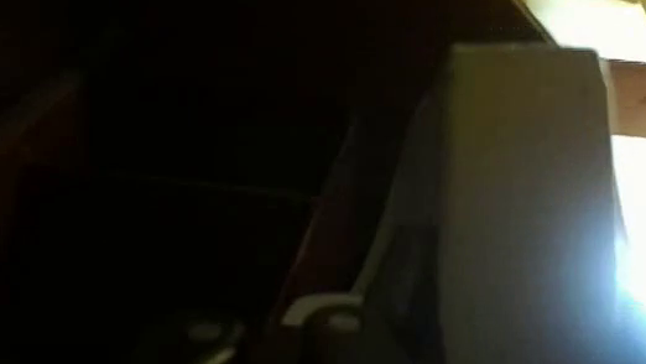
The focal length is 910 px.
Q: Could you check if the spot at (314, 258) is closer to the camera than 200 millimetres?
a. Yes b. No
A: b.
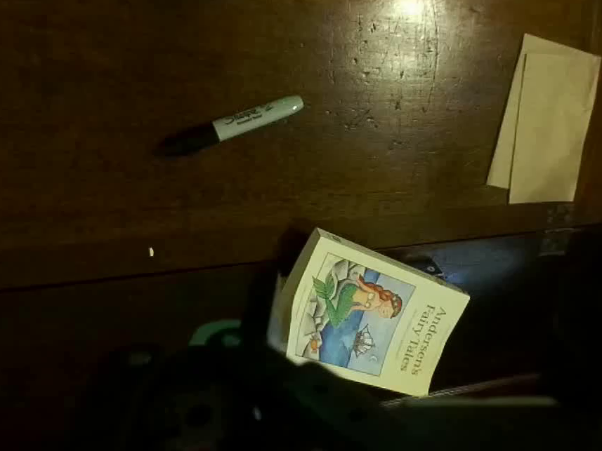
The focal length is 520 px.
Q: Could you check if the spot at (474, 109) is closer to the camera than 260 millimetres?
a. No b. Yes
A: a.
